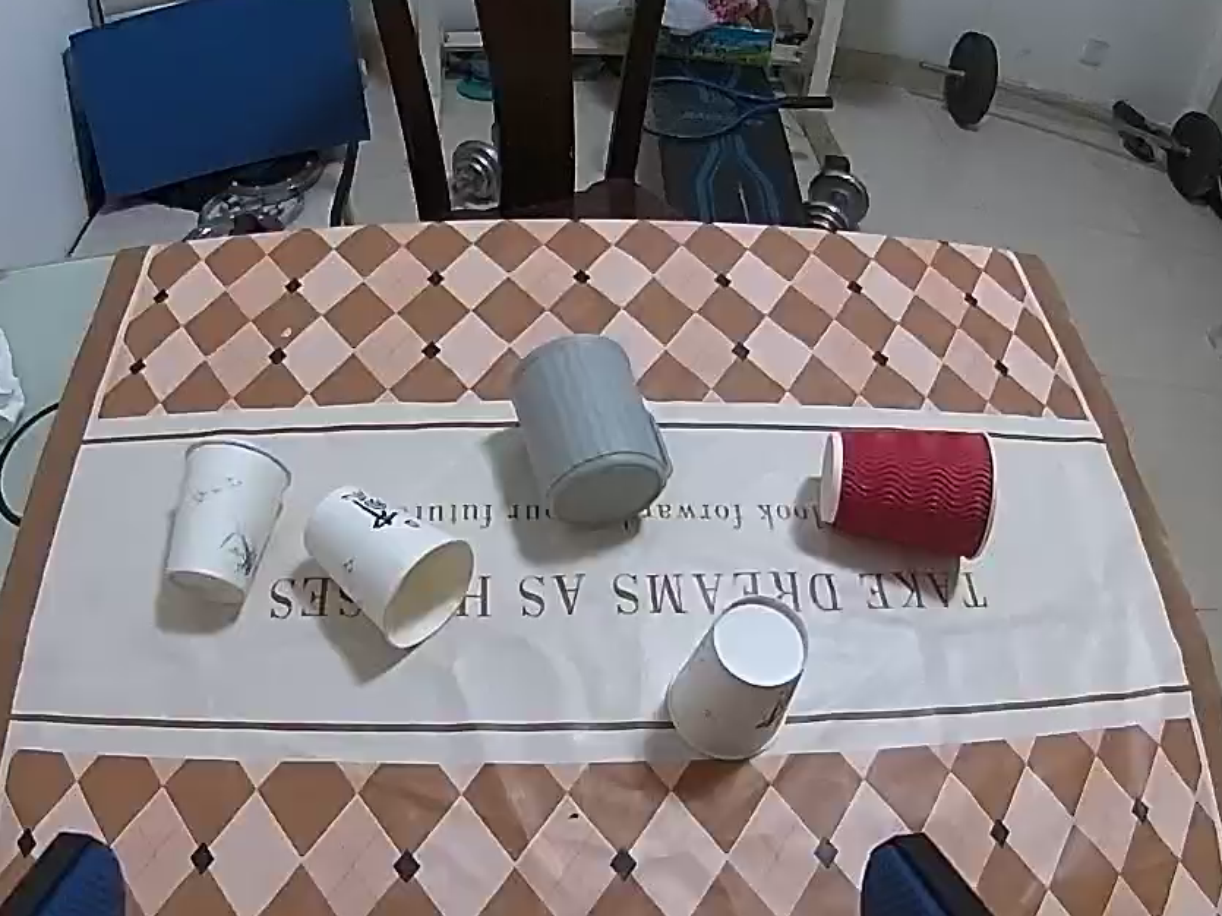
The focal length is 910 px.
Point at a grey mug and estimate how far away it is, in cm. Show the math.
Position in the image: (591, 449)
Edges: (551, 339), (622, 524)
Span in pixels = sqrt((622 - 551)**2 + (524 - 339)**2) = 198 px
Real span ~ 12.4 cm
Depth = focal length * real span / span in pixels = 910 * 12.4 / 198 = 57.0 cm
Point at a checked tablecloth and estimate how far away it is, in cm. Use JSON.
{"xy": [482, 903], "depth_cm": 46.7}
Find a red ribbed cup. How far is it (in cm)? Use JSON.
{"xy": [909, 493], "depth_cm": 52.1}
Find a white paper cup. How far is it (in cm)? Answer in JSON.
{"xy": [229, 533], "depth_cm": 53.0}
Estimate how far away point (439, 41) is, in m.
2.119
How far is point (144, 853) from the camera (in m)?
0.482
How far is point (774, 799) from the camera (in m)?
0.489
